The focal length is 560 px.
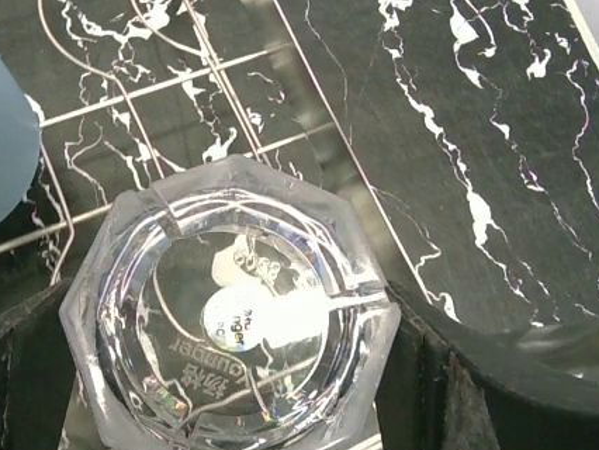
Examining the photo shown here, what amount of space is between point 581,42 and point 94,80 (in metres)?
0.276

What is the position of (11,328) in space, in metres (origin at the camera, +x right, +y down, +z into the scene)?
(-0.053, 0.019, 0.097)

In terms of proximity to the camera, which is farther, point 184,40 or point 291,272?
point 184,40

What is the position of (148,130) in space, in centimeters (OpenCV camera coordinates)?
(-7.4, -4.6, 26.4)

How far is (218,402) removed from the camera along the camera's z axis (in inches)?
4.40

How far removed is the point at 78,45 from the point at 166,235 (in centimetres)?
19.3

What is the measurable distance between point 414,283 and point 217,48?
0.508 ft

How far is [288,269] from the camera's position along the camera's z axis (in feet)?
0.396

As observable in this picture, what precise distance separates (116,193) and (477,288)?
0.181 metres

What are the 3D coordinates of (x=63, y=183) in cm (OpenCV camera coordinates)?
(-10.9, -1.9, 24.9)

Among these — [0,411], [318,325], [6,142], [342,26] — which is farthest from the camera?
[342,26]

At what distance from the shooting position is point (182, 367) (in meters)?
0.112

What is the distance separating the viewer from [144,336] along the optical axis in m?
0.113

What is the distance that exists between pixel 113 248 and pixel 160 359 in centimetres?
2.6

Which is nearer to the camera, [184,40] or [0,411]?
[0,411]

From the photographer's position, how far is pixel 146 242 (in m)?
0.118

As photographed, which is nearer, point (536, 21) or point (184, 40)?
point (184, 40)

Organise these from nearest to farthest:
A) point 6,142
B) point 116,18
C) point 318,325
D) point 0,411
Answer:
1. point 0,411
2. point 318,325
3. point 6,142
4. point 116,18

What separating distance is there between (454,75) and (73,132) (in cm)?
20.3

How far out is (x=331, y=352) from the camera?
117 mm

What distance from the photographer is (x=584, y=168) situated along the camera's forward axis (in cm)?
31.2

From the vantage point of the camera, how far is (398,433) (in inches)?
3.67

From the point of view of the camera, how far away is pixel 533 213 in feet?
0.977
